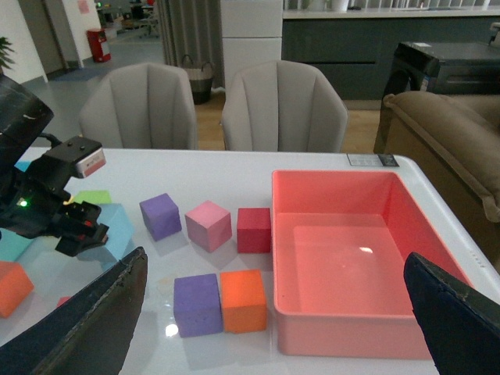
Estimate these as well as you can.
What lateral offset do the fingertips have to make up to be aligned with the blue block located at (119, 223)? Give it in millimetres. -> left by 212
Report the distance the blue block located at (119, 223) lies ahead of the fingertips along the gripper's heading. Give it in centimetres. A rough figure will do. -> 32
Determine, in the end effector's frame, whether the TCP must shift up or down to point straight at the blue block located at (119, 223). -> down
